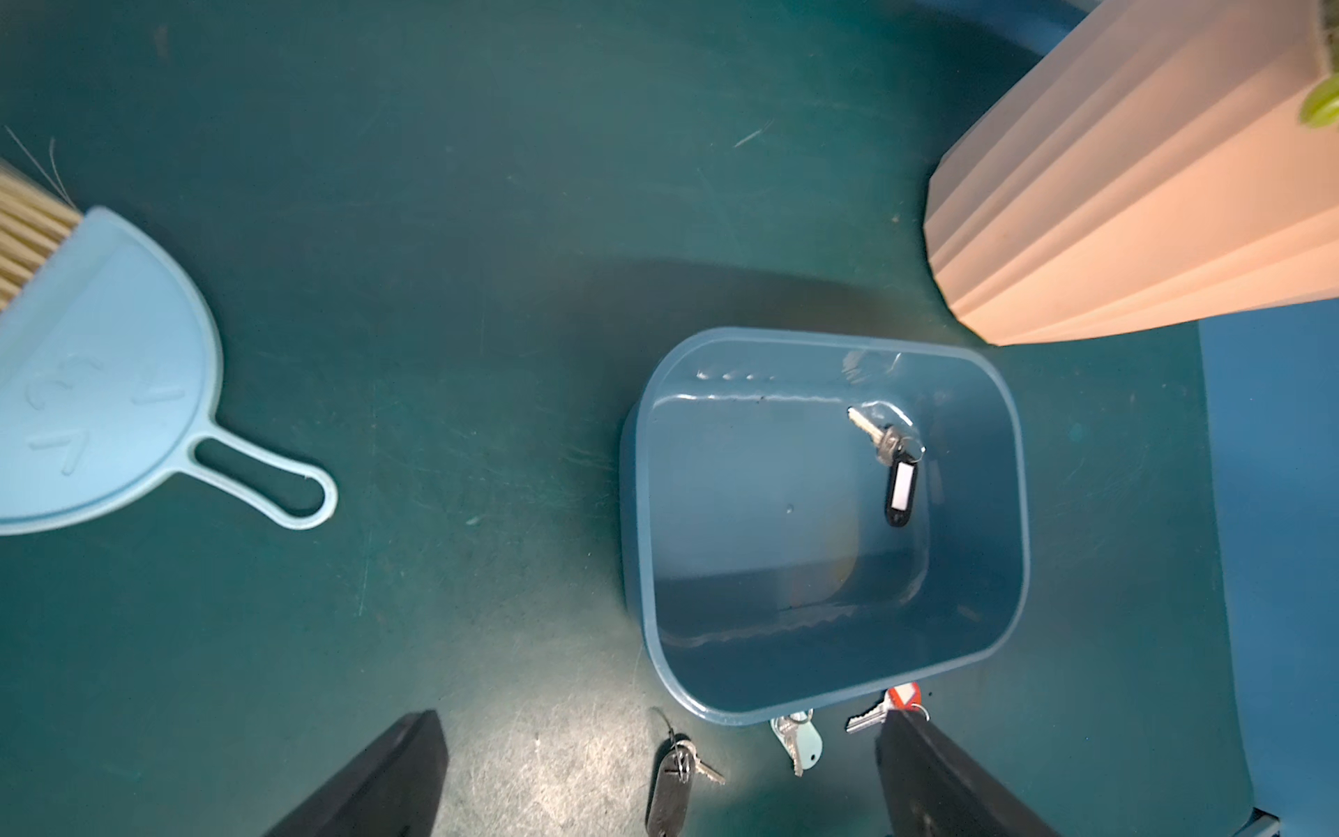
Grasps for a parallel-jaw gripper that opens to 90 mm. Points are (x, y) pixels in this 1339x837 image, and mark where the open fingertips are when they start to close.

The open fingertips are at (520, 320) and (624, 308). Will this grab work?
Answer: No

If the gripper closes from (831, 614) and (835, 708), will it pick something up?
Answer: Yes

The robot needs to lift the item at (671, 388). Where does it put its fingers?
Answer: [[849, 319], [852, 403]]

